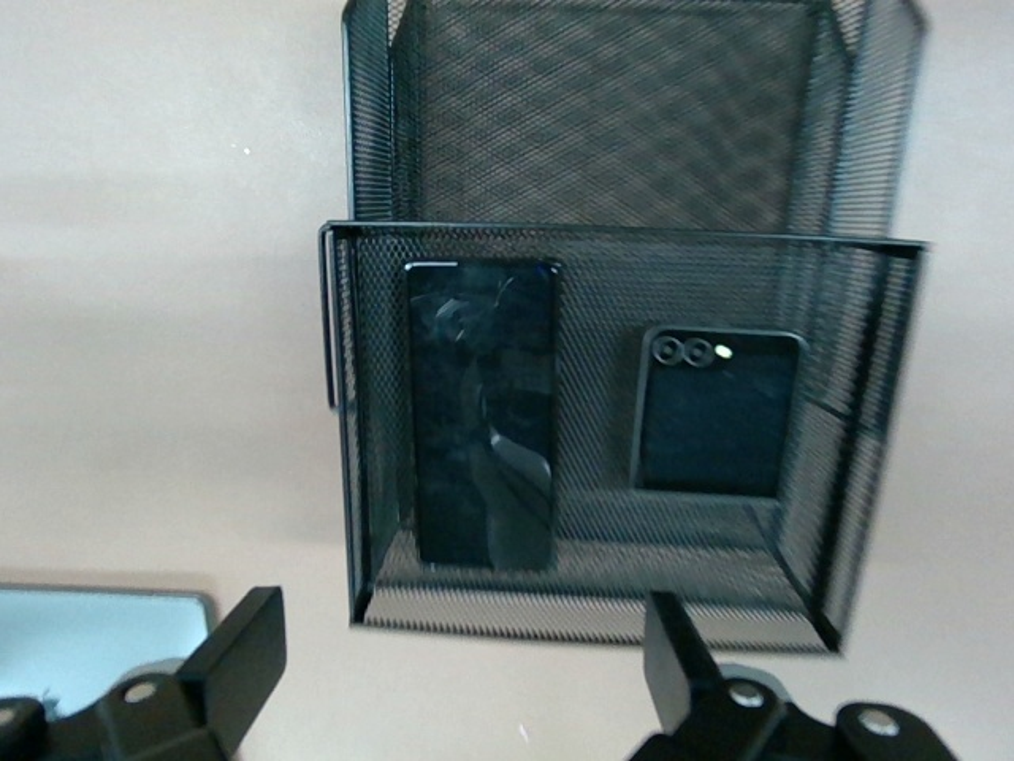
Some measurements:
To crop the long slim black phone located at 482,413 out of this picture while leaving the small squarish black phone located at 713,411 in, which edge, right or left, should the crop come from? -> Left.
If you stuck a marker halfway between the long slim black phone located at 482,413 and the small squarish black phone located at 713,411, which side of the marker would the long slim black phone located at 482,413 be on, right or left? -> Left.
